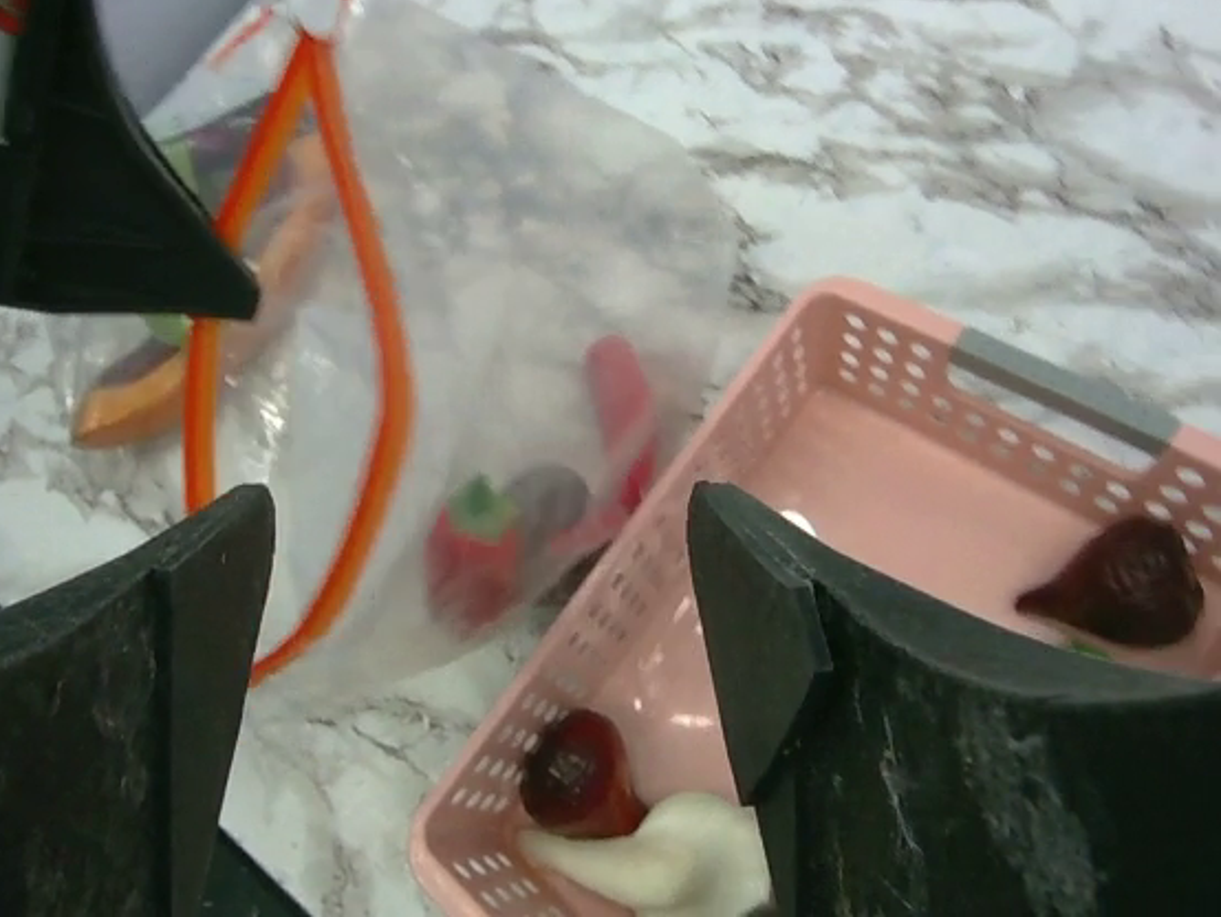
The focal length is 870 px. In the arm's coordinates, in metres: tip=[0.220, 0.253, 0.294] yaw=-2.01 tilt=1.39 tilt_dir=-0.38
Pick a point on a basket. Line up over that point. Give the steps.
Basket: pixel (891, 422)
Spot straight below the gripper: (685, 722)
Error right in the picture: about 0.112 m
Error up in the picture: about 0.128 m
Picture right, in the arm's axes = (cos(yaw), sin(yaw)) = (cos(-2.01), sin(-2.01)) = (-0.425, -0.905)
Picture up, in the arm's axes = (-sin(yaw), cos(yaw)) = (0.905, -0.425)
Move = error right * picture right + error up * picture up = 0.112 * (-0.425, -0.905) + 0.128 * (0.905, -0.425) = (0.068, -0.156) m
Target = tip + move = (0.220, 0.253) + (0.068, -0.156) = (0.288, 0.097) m
Distance to move = sqrt(0.068^2 + (-0.156)^2) = 0.170 m
Lined up to begin with (within 0.02 m)? 0.170 >= 0.02, so no
